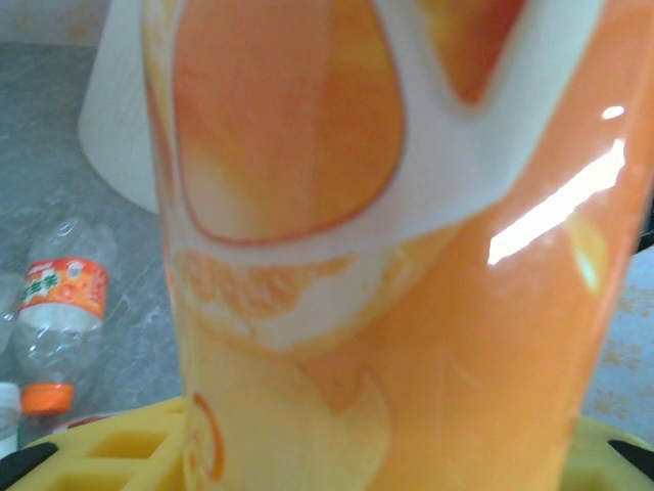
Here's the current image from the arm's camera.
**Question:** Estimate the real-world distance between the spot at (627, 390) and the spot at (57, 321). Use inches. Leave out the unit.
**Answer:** 27.3

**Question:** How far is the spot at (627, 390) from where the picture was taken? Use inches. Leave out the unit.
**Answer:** 22.0

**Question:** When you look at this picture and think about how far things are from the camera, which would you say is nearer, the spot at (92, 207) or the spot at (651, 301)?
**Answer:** spot at (92, 207)

